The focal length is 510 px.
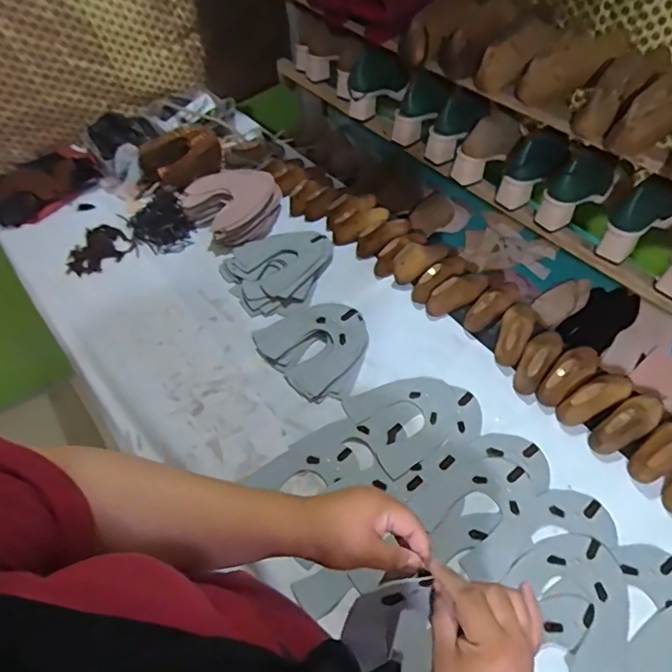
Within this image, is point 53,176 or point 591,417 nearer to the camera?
point 591,417

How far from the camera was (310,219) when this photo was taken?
45.34 inches

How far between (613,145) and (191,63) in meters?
1.167

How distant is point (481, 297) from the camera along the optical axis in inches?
36.41

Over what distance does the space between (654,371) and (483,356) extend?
1.262ft

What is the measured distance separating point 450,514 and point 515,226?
830 mm

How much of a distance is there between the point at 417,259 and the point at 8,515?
2.590 feet

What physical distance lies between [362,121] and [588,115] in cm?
55.2

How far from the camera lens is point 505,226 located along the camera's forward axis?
1.281 meters

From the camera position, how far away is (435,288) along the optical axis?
93.2 cm

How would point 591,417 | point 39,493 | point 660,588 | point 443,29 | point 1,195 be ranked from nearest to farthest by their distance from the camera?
point 39,493
point 660,588
point 591,417
point 443,29
point 1,195

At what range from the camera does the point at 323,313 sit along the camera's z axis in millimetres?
934

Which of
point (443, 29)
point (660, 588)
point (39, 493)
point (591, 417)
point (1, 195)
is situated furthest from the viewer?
point (1, 195)

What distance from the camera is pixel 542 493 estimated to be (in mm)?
719

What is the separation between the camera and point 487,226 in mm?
1279

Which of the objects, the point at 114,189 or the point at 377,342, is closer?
the point at 377,342

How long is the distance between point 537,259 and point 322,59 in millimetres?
708

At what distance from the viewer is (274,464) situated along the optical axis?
77.2 cm

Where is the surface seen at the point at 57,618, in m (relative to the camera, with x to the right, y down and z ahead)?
(-0.134, 0.135, 0.247)

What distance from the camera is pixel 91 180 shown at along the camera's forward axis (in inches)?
50.11

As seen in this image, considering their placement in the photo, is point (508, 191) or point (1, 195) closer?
point (508, 191)

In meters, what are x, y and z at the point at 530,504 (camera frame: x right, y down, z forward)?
(0.269, 0.234, 0.713)

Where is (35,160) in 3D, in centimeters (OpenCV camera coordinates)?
(-78.5, -45.8, 134.1)
